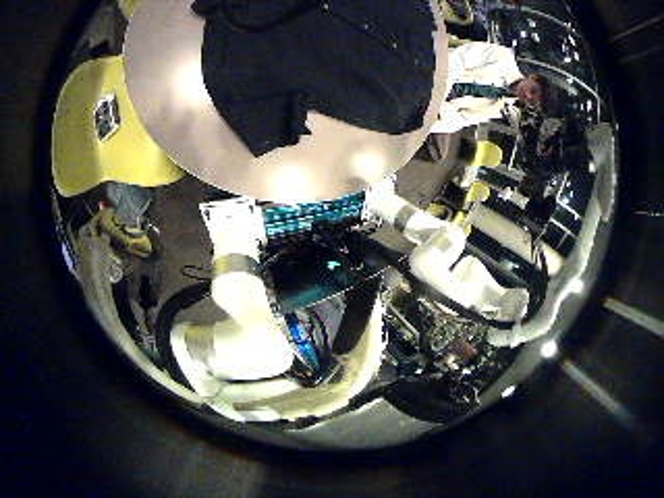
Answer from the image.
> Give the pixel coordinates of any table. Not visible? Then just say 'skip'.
(198, 125)
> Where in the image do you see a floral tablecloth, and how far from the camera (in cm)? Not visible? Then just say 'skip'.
skip
